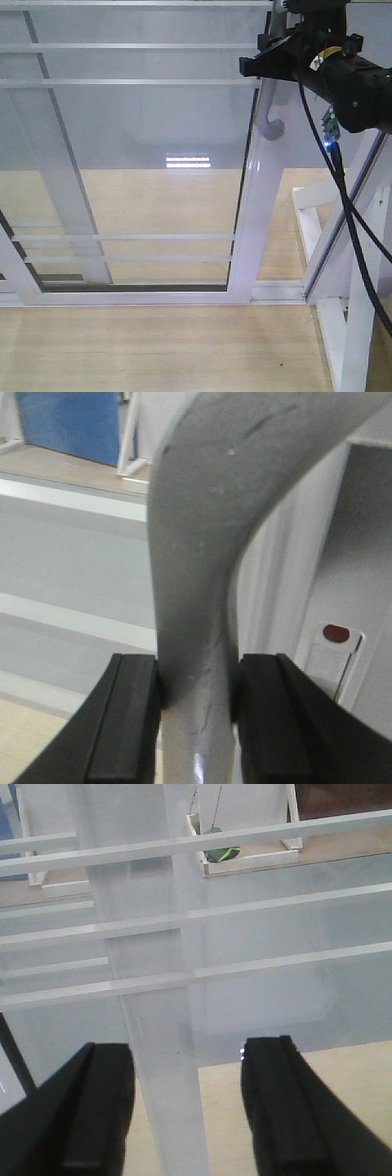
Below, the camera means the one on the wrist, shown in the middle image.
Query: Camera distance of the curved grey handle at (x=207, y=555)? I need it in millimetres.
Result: 75mm.
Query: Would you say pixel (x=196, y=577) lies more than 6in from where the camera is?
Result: No.
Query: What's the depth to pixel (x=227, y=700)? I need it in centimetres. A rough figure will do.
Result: 10cm.
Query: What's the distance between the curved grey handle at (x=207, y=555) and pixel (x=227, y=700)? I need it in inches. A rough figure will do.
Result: 2in.
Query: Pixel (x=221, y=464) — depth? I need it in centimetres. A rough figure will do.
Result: 6cm.
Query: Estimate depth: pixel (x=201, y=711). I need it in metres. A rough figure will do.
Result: 0.10m.
